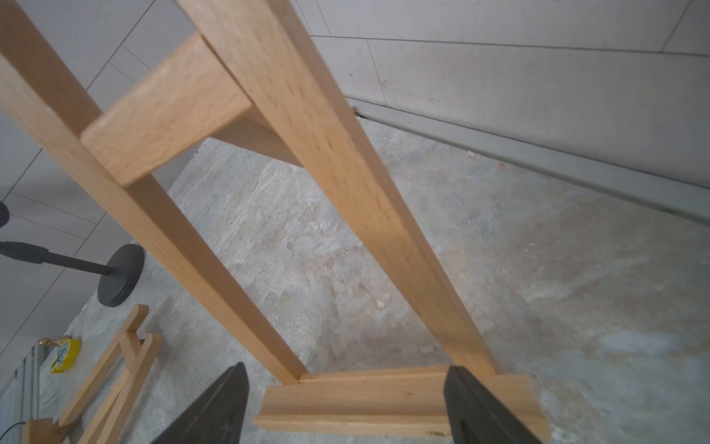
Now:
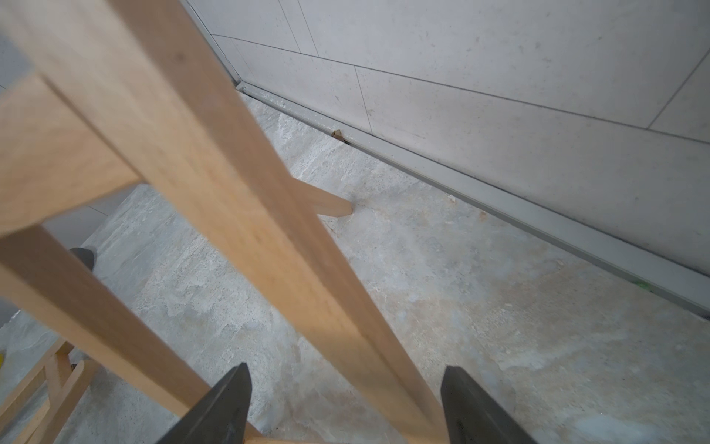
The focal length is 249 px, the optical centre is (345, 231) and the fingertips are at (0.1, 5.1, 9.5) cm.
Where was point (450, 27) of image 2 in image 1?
out of view
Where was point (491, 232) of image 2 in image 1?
[511, 180]
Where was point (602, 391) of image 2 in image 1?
[626, 310]
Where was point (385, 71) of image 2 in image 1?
[397, 39]
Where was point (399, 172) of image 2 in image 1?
[417, 137]
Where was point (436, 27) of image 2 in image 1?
out of view
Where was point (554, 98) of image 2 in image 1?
[566, 36]
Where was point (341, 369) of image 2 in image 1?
[389, 270]
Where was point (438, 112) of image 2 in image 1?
[451, 72]
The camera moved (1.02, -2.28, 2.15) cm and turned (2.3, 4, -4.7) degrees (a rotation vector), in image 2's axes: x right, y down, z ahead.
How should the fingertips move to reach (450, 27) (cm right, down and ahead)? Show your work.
Match in image 1: out of view, so can't triangulate
Estimated depth ≈ 17.2 cm
Right of the camera ≈ 7.3 cm
Down from the camera ≈ -13.2 cm
From the fingertips = (right, down, depth) − fingertips = (7.3, -13.2, 17.2) − (0.1, 5.1, 9.5) = (7.2, -18.3, 7.7) cm
Between the fingers? no
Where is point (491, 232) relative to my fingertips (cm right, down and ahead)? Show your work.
Match in image 1: (511, 180)
Lens distortion: small, but non-square pixels can throw off triangulation
Estimated depth ≈ 21.8 cm
Right of the camera = (x − centre x) × depth / focal length = (491 − 345) × 21.8 / 249 = 12.8 cm
Down from the camera = (y − centre y) × depth / focal length = (232 − 231) × 21.8 / 249 = 0.1 cm
From the fingertips = (right, down, depth) − fingertips = (12.8, 0.1, 21.8) − (0.1, 5.1, 9.5) = (12.7, -5.0, 12.3) cm
Between the fingers? no
